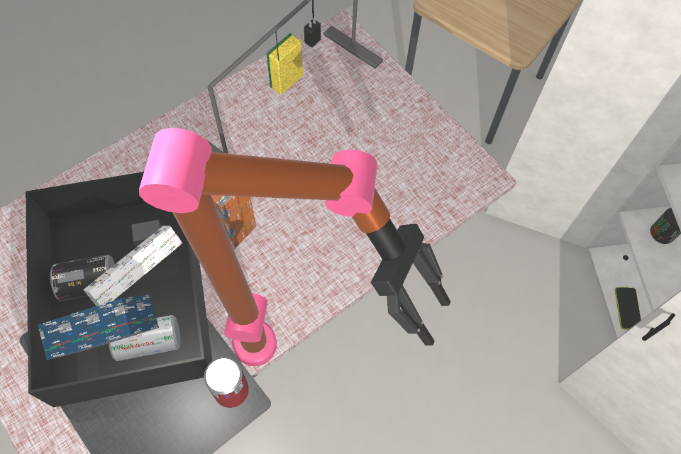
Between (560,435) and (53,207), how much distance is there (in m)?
1.597

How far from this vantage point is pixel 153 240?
1334 mm

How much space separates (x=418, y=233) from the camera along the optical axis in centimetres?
102.9

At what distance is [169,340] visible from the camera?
4.202ft

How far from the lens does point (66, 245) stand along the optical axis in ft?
4.667

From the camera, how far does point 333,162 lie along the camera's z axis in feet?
3.067

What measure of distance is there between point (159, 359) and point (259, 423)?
870 mm

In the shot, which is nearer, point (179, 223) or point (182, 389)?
point (179, 223)

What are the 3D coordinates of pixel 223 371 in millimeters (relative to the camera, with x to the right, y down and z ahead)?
(-202, 250, 1196)

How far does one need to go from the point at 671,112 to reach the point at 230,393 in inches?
49.80

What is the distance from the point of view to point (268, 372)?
7.163 feet

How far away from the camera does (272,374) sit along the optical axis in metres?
2.180

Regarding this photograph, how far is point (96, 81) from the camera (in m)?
2.661

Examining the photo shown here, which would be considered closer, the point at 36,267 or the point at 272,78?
the point at 36,267

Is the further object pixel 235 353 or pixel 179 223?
pixel 235 353

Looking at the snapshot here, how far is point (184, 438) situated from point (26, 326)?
38.9 centimetres

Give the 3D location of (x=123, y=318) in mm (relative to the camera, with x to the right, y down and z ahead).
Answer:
(-363, 153, 1156)

